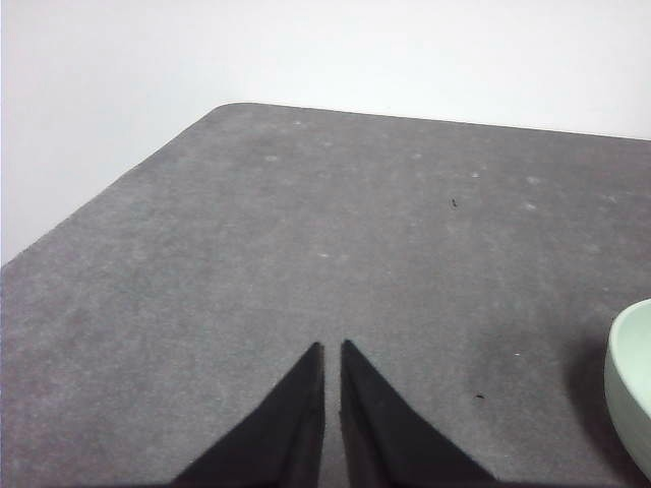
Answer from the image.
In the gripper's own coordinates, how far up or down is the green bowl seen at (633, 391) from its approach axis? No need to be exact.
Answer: Down 6cm.
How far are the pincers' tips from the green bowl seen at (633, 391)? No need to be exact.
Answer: 15cm.
